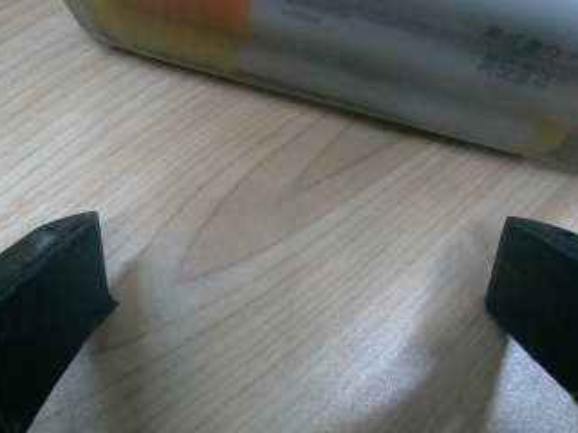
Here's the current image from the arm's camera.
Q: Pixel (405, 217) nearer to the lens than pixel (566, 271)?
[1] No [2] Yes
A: 1
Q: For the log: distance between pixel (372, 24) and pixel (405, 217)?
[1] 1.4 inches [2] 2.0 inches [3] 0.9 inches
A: 2
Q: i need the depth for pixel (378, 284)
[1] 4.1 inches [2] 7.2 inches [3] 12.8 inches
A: 1
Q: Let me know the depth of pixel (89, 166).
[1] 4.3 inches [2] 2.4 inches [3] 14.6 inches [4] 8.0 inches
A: 1
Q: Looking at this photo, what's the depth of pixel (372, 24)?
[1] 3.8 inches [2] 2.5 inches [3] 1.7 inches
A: 1
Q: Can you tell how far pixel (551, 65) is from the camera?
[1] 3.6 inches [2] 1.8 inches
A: 1
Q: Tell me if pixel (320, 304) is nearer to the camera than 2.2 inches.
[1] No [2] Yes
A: 1
